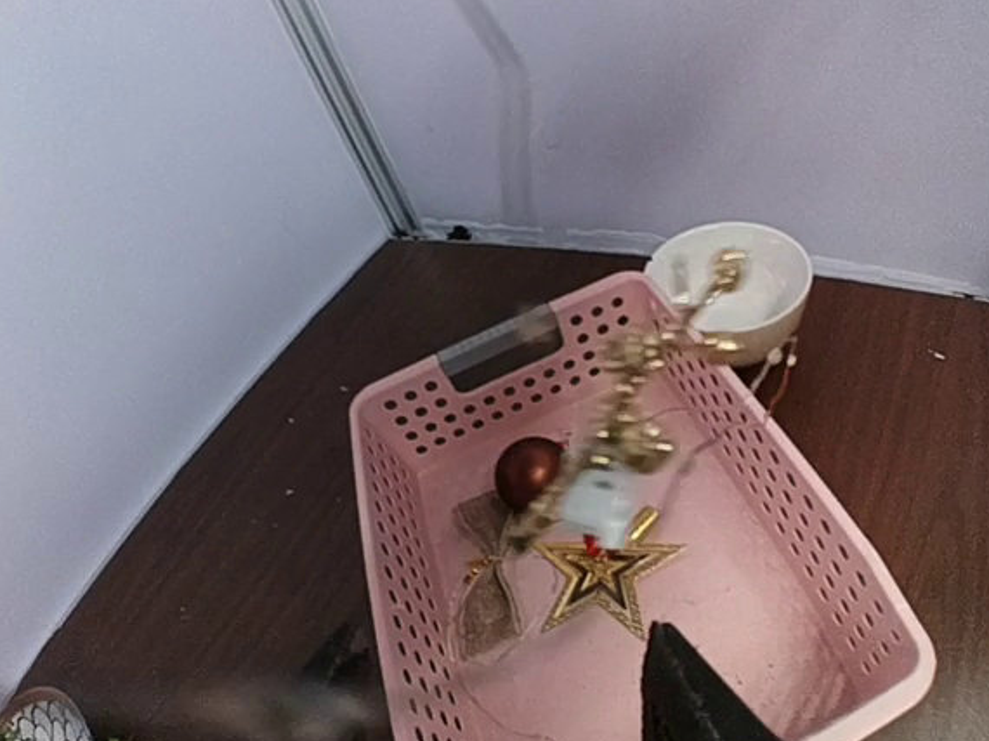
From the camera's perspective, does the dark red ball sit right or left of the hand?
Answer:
right
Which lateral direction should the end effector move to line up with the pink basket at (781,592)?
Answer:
right
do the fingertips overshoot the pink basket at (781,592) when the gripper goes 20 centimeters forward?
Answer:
yes
